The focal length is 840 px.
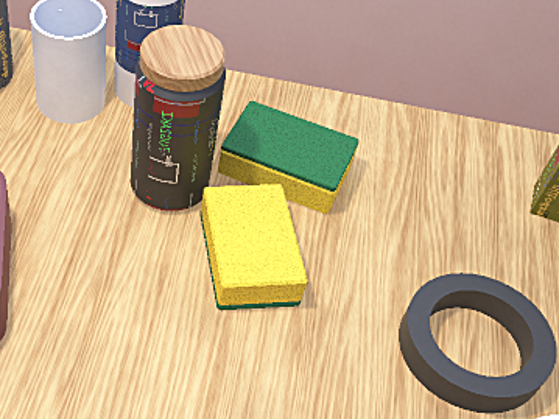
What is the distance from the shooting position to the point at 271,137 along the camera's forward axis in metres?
0.738

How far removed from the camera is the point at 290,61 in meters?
1.240

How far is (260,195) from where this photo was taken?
27.31 inches

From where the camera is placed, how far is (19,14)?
1.235 m

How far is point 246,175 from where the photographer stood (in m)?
0.736

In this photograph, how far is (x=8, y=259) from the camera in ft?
2.080

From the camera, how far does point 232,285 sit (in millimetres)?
630
